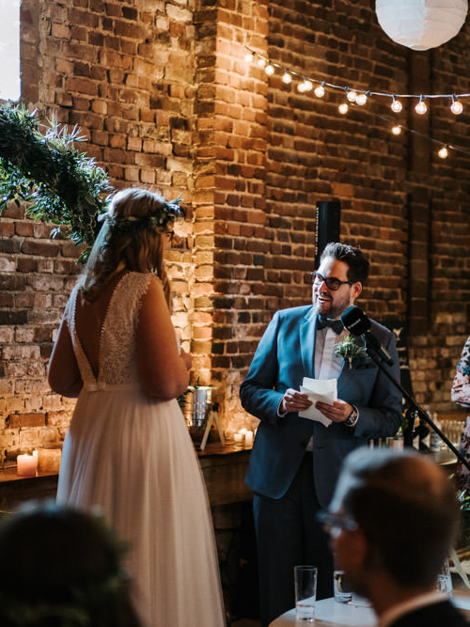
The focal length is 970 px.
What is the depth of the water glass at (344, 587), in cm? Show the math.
Opposite edges: (342, 570), (343, 603)
True size ≈ 10.4 cm
Size in the image = √((343 − 342)² + (603 − 570)²) = 33 px
Distance from the camera = focal length × true size ÷ size in the image = 970 × 10.4 ÷ 33 = 305.7 cm
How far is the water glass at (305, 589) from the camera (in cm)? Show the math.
Opposite edges: (305, 565), (305, 620)
True size ≈ 15.9 cm
Size in the image = 620 − 565 = 55 px
Distance from the camera = focal length × true size ÷ size in the image = 970 × 15.9 ÷ 55 = 280.4 cm
